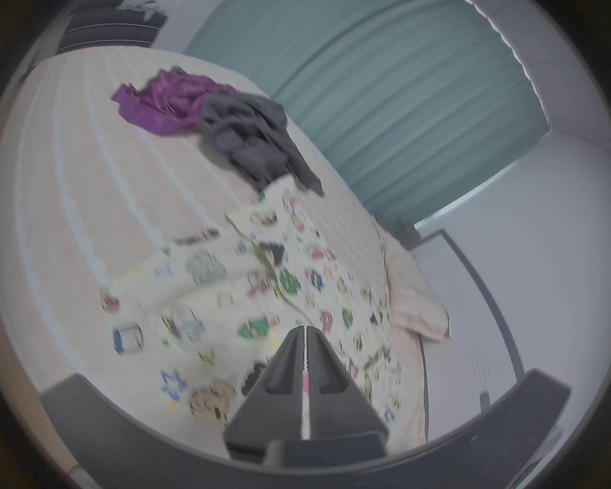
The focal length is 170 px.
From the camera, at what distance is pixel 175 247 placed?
0.533 ft

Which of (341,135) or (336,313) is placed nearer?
(336,313)

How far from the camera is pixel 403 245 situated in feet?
4.436

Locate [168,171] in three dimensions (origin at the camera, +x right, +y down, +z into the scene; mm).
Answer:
(-210, -114, 196)

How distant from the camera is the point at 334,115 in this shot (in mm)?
1156

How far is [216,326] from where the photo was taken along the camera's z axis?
0.156m

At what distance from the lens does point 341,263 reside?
0.455 meters

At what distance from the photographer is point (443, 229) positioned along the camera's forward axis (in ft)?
3.655

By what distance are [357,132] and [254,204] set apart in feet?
4.462

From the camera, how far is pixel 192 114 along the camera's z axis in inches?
9.28

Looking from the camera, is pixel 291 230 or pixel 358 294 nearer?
pixel 291 230

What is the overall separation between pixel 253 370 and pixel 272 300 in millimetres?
98

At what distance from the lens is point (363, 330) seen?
0.358m

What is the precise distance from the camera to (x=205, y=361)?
0.123m

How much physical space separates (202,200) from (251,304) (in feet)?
0.568

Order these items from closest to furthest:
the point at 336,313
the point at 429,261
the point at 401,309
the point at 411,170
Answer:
the point at 336,313 < the point at 401,309 < the point at 429,261 < the point at 411,170

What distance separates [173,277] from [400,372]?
1.910 feet

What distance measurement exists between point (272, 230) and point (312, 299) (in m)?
0.144

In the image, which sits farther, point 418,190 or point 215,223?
point 418,190

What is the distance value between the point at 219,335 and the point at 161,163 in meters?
0.264

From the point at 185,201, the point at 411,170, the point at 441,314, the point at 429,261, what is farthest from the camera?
the point at 411,170

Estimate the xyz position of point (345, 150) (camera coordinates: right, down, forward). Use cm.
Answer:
(36.2, -82.1, 129.3)

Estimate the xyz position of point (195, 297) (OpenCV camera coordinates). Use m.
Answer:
(-0.120, 0.059, 0.158)
